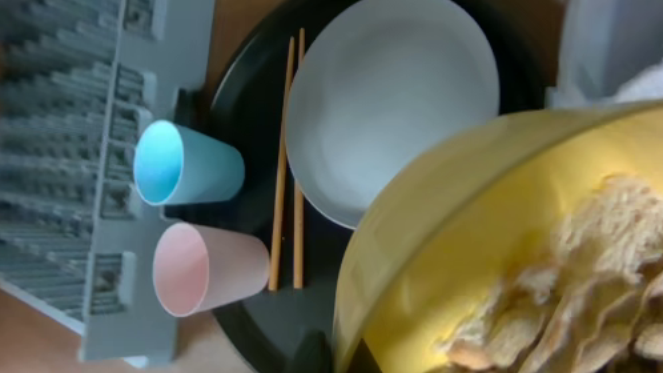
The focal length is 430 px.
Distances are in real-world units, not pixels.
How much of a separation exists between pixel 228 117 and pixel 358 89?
0.17 metres

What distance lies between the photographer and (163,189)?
1.342ft

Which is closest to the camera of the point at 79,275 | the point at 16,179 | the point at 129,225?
the point at 129,225

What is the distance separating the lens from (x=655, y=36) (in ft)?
0.83

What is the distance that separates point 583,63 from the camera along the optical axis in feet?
0.86

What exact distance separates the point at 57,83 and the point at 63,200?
19.4 centimetres

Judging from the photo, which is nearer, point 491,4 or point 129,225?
point 491,4

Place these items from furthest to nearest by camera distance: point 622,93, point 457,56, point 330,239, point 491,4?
point 330,239, point 457,56, point 491,4, point 622,93

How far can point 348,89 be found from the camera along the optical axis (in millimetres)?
377

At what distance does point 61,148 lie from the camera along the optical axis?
669mm

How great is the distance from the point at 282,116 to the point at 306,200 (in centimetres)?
8.9

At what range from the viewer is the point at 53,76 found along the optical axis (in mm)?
711

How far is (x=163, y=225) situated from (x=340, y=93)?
0.806 ft

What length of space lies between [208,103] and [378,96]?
22.5 centimetres

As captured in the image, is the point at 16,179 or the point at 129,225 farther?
the point at 16,179

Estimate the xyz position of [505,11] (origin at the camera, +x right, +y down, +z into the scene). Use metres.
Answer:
(0.124, -0.125, 0.308)

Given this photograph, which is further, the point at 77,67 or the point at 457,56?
the point at 77,67

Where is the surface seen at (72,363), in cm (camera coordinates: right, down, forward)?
(-38.2, 26.1, 63.0)

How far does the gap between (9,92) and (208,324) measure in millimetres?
590

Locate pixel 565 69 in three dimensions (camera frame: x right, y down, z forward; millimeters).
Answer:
(136, -68, 251)

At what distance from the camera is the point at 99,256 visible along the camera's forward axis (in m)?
0.42

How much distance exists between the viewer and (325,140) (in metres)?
0.39

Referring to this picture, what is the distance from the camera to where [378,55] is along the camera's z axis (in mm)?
361
